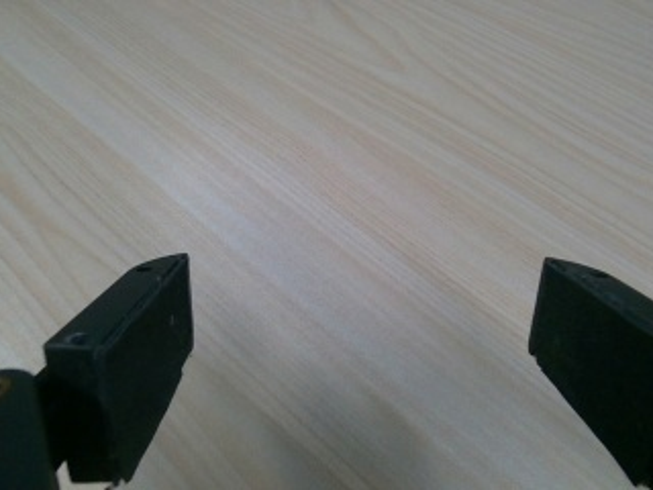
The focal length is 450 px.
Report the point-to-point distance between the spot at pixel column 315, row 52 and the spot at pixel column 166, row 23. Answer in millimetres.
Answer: Just about 75 mm.
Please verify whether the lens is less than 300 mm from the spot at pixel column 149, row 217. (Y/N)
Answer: Y
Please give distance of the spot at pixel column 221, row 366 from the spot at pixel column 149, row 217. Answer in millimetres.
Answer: That's roughly 61 mm.
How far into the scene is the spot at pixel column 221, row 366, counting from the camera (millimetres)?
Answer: The spot at pixel column 221, row 366 sits about 135 mm away.
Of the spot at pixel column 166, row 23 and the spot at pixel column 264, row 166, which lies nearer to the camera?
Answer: Should be the spot at pixel column 264, row 166.
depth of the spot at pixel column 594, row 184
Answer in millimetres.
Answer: 198 mm, roughly.
